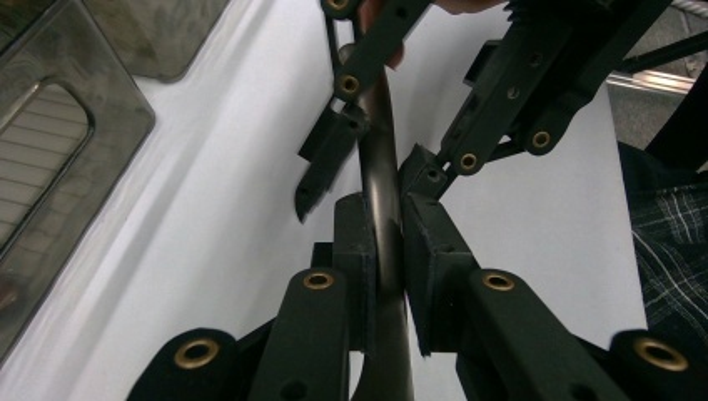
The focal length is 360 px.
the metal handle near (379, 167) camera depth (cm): 10
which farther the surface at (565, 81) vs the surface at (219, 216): surface at (219, 216)
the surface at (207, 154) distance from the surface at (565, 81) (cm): 17
